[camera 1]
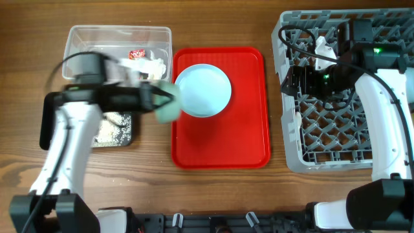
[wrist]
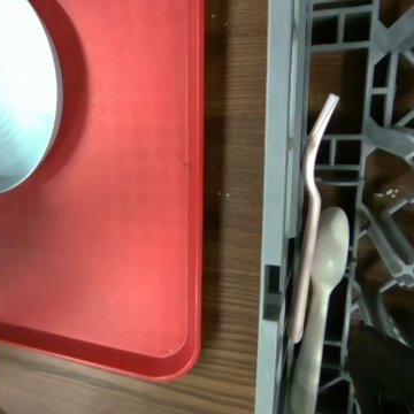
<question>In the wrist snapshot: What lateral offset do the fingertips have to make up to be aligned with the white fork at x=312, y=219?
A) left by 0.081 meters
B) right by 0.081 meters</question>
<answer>B</answer>
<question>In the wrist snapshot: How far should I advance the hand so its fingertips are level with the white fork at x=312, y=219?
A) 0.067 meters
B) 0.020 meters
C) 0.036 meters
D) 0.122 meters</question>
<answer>D</answer>
